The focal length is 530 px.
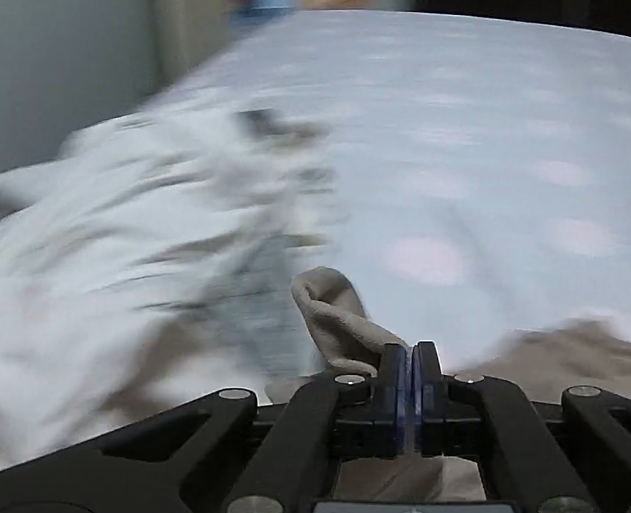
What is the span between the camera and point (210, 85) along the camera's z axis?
3.265ft

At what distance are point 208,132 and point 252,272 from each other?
0.134 meters

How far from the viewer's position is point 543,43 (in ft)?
3.804

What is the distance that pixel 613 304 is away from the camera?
1.430 ft

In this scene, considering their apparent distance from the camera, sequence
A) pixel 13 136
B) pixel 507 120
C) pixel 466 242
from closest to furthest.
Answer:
pixel 466 242, pixel 507 120, pixel 13 136

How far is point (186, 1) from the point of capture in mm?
1898

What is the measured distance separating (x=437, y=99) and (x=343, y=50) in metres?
0.365

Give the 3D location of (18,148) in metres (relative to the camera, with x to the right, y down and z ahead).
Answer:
(-0.957, -0.320, 1.471)

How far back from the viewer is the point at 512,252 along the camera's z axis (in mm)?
511

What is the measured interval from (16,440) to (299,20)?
142.2cm

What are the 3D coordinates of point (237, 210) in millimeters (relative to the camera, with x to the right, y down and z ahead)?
(-67, -39, 452)

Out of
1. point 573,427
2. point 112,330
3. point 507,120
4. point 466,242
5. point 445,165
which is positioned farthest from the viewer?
point 507,120

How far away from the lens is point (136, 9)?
1.835 metres

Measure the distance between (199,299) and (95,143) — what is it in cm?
19.3

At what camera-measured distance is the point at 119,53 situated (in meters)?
1.813

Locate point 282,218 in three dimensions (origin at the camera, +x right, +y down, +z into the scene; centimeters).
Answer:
(-3.2, -3.6, 50.8)

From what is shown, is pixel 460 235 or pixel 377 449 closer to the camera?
pixel 377 449

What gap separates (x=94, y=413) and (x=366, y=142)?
57.3cm

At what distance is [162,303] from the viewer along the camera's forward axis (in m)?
0.358

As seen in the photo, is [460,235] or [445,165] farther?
[445,165]

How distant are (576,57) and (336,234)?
891mm

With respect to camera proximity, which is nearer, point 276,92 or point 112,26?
point 276,92

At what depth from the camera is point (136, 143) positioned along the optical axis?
445mm
